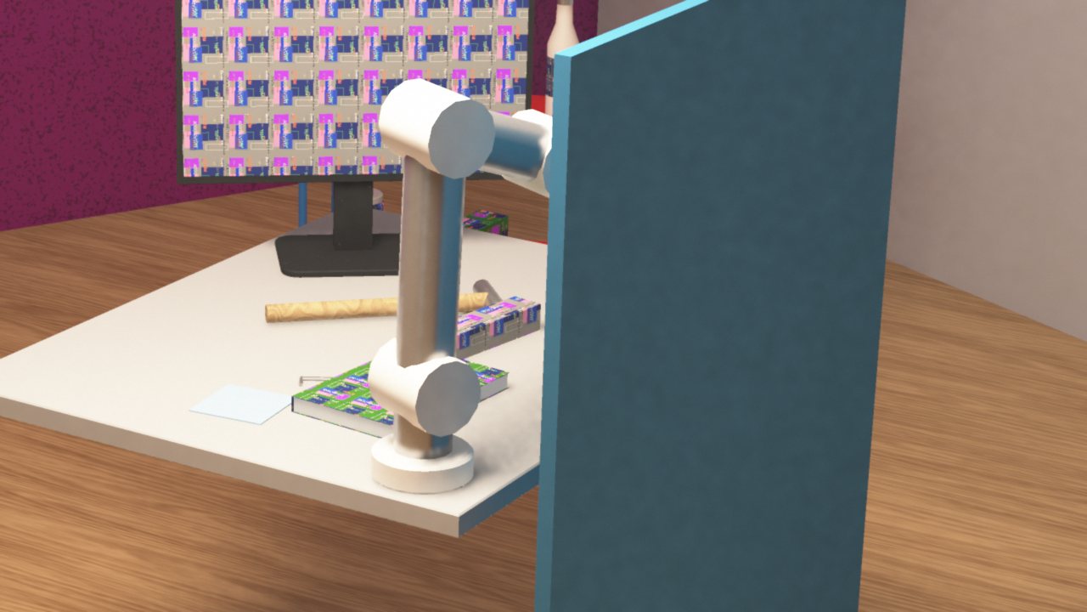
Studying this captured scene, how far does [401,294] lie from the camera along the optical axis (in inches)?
123.59

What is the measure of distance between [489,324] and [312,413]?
0.34 m

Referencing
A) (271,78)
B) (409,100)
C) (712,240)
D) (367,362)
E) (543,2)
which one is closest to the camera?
(409,100)

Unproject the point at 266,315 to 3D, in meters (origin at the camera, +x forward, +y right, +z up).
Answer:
(3.707, -0.375, -0.013)

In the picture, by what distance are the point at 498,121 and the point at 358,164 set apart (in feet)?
2.69

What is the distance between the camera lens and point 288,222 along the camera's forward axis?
6461 mm

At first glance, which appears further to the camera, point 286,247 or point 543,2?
point 543,2

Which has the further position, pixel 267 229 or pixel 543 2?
pixel 543 2

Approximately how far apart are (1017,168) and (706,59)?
2899 mm

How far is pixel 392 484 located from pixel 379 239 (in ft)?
3.01

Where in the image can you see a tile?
(243,405)

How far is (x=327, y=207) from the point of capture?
6.58 meters

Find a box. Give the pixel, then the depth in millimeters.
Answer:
(496, 325), 3640 millimeters

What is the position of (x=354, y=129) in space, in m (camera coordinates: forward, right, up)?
(3.915, -0.270, 0.252)

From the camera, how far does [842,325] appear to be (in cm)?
372.0

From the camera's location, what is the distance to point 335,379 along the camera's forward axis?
3456 mm

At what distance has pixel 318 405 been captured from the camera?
3.38 m

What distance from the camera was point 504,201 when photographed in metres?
6.68

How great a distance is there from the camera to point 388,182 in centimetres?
679.5
